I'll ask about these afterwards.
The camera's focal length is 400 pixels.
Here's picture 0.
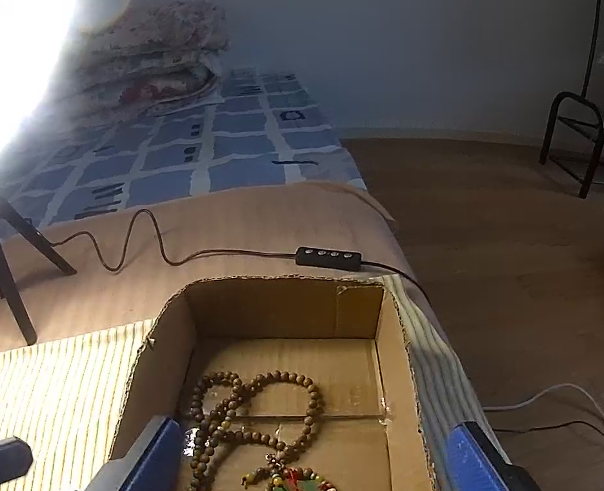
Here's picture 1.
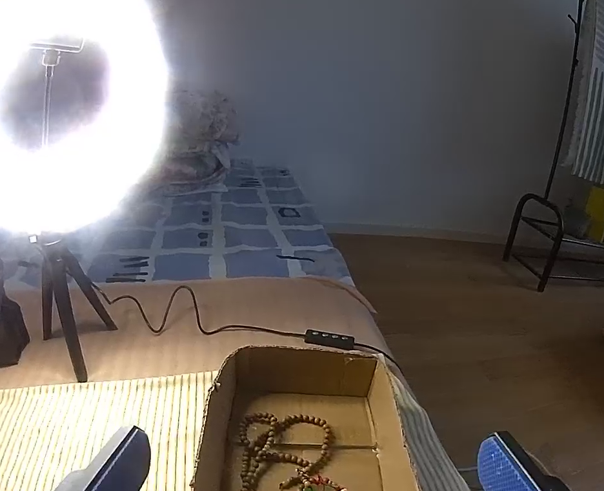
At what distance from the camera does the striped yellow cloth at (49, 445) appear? ~32.4 cm
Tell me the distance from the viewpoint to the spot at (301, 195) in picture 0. ~56.0 cm
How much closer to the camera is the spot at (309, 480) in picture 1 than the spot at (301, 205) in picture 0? 22.3 cm
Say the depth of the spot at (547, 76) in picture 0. ~156.4 cm
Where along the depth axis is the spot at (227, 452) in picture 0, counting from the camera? ~24.7 cm
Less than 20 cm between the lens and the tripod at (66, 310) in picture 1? Nope
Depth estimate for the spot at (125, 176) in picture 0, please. ~70.6 cm
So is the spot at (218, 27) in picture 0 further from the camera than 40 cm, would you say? Yep
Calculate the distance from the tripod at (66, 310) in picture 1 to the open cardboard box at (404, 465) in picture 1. ~42.7 cm
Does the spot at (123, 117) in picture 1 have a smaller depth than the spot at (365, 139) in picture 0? Yep
